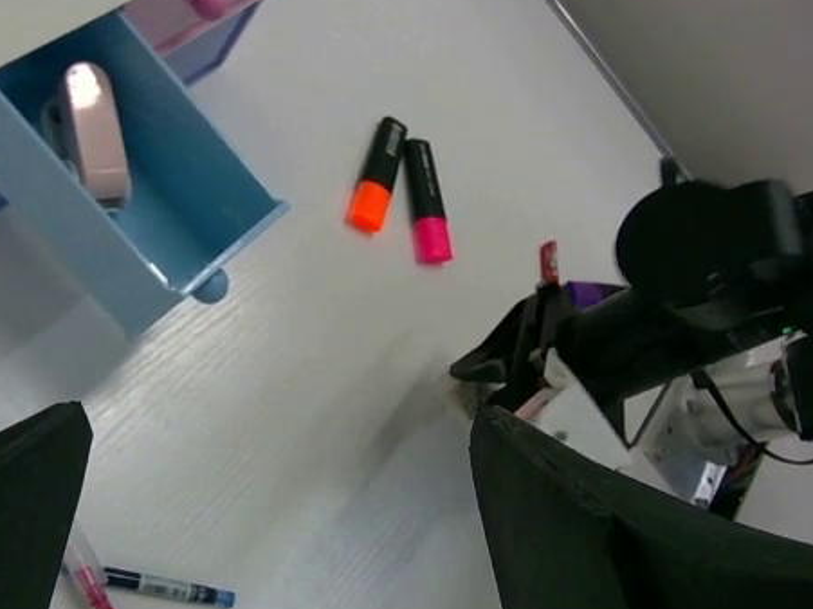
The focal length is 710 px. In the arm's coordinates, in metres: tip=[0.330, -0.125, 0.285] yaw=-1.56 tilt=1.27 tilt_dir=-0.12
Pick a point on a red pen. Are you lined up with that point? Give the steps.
Red pen: pixel (83, 568)
Spot straight below the gripper: (87, 539)
Error right in the image ≈ -0.002 m
Error up in the image ≈ -0.016 m
Image right, in the arm's axes = (cos(yaw), sin(yaw)) = (cos(-1.56), sin(-1.56)) = (0.011, -1.000)
Image up, in the arm's axes = (-sin(yaw), cos(yaw)) = (1.000, 0.011)
Move = error right × image right + error up × image up = -0.002 × (0.011, -1.000) + (-0.016) × (1.000, 0.011) = (-0.016, 0.002) m
Goal = tip + move = (0.330, -0.125) + (-0.016, 0.002) = (0.314, -0.123) m
Distance to move = √((-0.016)² + 0.002²) = 0.016 m
Lined up (within 0.02 m)? 0.016 < 0.02, so yes
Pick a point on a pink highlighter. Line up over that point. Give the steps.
Pink highlighter: pixel (431, 229)
Spot straight below the gripper: (87, 539)
Error right in the image ≈ 0.234 m
Error up in the image ≈ 0.238 m
Image right, in the arm's axes = (cos(yaw), sin(yaw)) = (cos(-1.56), sin(-1.56)) = (0.011, -1.000)
Image up, in the arm's axes = (-sin(yaw), cos(yaw)) = (1.000, 0.011)
Move = error right × image right + error up × image up = 0.234 × (0.011, -1.000) + 0.238 × (1.000, 0.011) = (0.241, -0.231) m
Goal = tip + move = (0.330, -0.125) + (0.241, -0.231) = (0.571, -0.356) m
Distance to move = √(0.241² + (-0.231)²) = 0.334 m
Already lined up (within 0.02 m)? 0.334 ≥ 0.02, so no
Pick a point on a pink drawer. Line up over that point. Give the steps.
Pink drawer: pixel (182, 8)
Spot straight below the gripper: (87, 539)
Error right in the image ≈ 0.005 m
Error up in the image ≈ 0.262 m
Image right, in the arm's axes = (cos(yaw), sin(yaw)) = (cos(-1.56), sin(-1.56)) = (0.011, -1.000)
Image up, in the arm's axes = (-sin(yaw), cos(yaw)) = (1.000, 0.011)
Move = error right × image right + error up × image up = 0.005 × (0.011, -1.000) + 0.262 × (1.000, 0.011) = (0.262, -0.002) m
Goal = tip + move = (0.330, -0.125) + (0.262, -0.002) = (0.592, -0.127) m
Distance to move = √(0.262² + (-0.002)²) = 0.262 m
Already lined up (within 0.02 m)? 0.262 ≥ 0.02, so no
